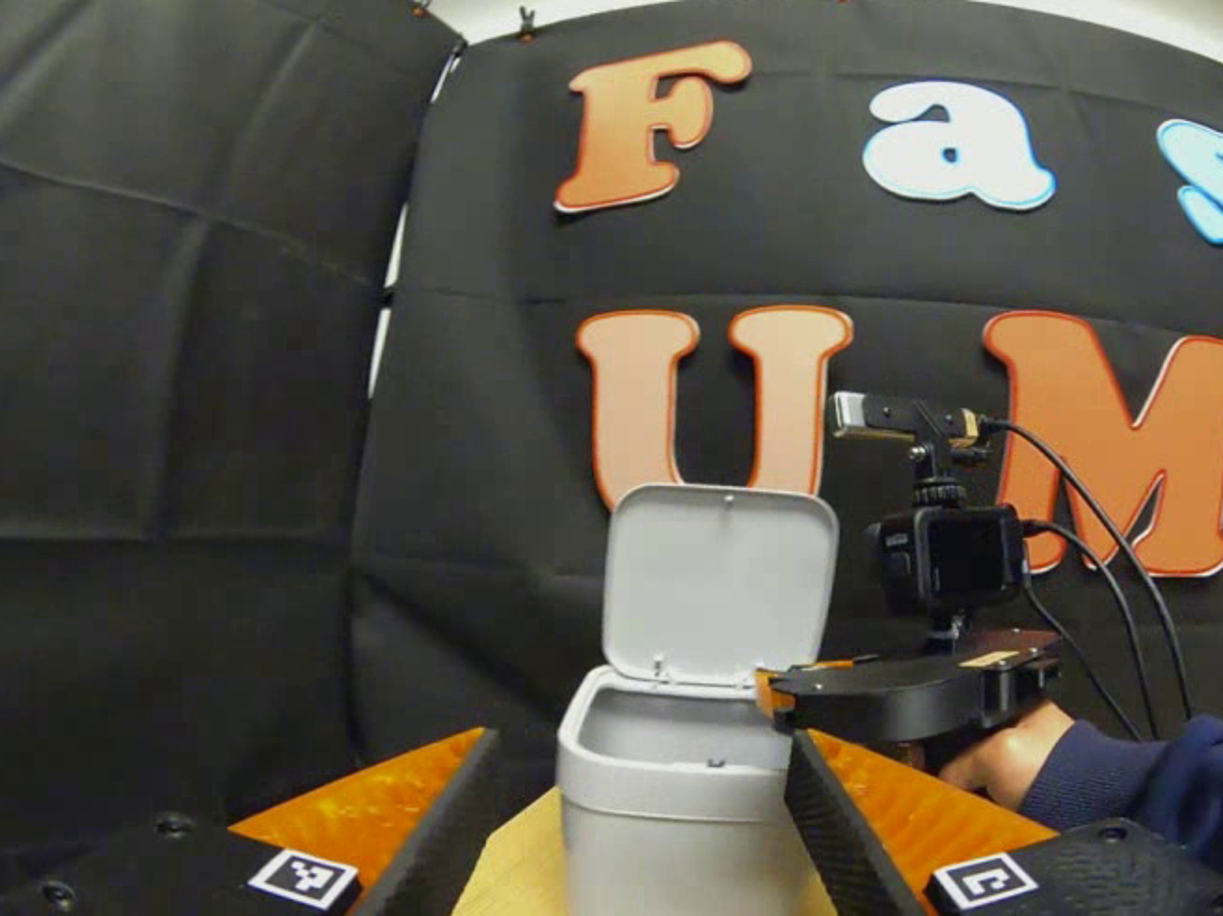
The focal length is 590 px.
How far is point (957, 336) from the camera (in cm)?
60.7
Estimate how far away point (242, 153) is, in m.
0.533
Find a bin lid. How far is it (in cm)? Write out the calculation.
Pixel: (723, 550)
Edges: (605, 577), (829, 596)
Size in pixels = sqrt((829 - 605)^2 + (596 - 577)^2) = 225 px
True size ≈ 21.6 cm
Distance = focal length * true size / size in pixels = 590 * 21.6 / 225 = 56.6 cm
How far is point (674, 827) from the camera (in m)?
0.342
